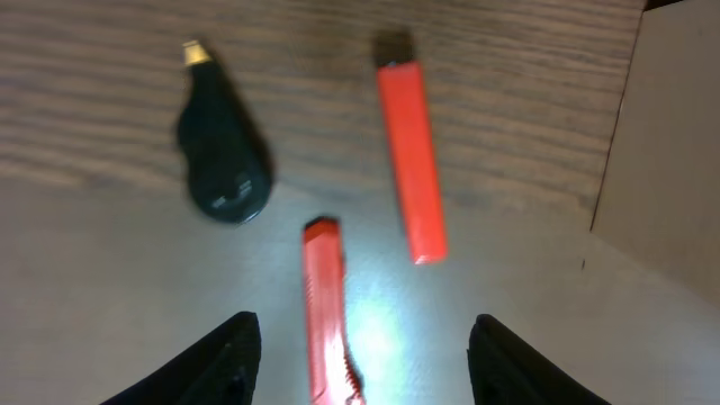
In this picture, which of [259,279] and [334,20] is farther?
[259,279]

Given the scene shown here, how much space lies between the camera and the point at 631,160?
0.20 meters

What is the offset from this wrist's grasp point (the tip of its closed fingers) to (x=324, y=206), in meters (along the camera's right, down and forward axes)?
(-0.022, -0.032, 0.129)

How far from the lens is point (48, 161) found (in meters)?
0.21

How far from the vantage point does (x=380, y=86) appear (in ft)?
0.59

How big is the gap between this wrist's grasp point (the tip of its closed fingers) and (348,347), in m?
0.17

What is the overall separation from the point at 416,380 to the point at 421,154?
17.6 cm

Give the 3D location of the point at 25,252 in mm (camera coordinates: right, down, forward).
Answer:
(-209, 31, 224)

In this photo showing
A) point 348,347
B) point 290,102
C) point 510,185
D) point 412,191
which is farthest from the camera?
point 348,347

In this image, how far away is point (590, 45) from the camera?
205 mm

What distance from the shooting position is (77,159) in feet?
0.69

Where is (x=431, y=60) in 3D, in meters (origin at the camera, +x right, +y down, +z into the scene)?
(0.038, -0.080, 0.203)

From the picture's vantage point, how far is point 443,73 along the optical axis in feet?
0.67

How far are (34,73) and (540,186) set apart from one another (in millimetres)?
296

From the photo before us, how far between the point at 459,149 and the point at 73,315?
0.27m

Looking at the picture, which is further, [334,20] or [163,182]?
[163,182]

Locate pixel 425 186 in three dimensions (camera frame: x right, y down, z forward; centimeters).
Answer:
(3.2, -0.8, 18.4)

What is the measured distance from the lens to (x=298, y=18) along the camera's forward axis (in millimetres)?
194

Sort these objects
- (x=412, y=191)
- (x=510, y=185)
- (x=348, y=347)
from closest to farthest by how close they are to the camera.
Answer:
(x=412, y=191) < (x=510, y=185) < (x=348, y=347)

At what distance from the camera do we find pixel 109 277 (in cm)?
23.1

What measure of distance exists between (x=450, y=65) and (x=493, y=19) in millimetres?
33

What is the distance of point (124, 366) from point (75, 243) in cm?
9.3

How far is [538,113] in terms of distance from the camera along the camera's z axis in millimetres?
214

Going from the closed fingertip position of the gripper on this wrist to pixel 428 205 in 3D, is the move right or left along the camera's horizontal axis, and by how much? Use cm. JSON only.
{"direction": "right", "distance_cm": 3.4}

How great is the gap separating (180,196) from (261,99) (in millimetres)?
77

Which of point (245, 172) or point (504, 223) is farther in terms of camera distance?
point (504, 223)

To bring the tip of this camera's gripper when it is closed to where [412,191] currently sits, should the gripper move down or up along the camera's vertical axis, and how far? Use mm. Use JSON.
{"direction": "up", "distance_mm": 39}
